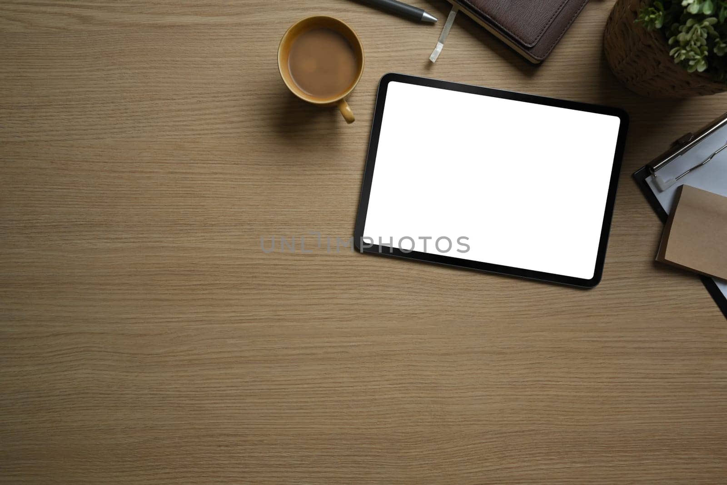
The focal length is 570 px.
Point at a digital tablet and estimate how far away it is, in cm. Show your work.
Position in the image: (489, 180)
Edges: (367, 161), (614, 197)
Size in the image = √((614 − 367)² + (197 − 161)²) = 250 px
Real size ≈ 24.9 cm
Depth = focal length × real size / size in the image = 570 × 24.9 / 250 = 56.8 cm
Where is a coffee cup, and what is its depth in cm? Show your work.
Position in the image: (321, 62)
Edges: (303, 19), (347, 122)
Size in the image = √((347 − 303)² + (122 − 19)²) = 112 px
Real size ≈ 10.8 cm
Depth = focal length × real size / size in the image = 570 × 10.8 / 112 = 55.0 cm
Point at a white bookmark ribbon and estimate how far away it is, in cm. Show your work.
Position in the image: (444, 33)
Edges: (432, 61), (456, 5)
Size in the image = √((456 − 432)² + (61 − 5)²) = 61 px
Real size ≈ 6.1 cm
Depth = focal length × real size / size in the image = 570 × 6.1 / 61 = 57.0 cm
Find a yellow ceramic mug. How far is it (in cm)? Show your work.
Position in the image: (286, 58)
Edges: (304, 18), (348, 122)
Size in the image = √((348 − 304)² + (122 − 18)²) = 113 px
Real size ≈ 10.7 cm
Depth = focal length × real size / size in the image = 570 × 10.7 / 113 = 54.0 cm
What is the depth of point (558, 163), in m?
0.571
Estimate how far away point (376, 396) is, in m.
0.584
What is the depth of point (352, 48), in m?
0.551
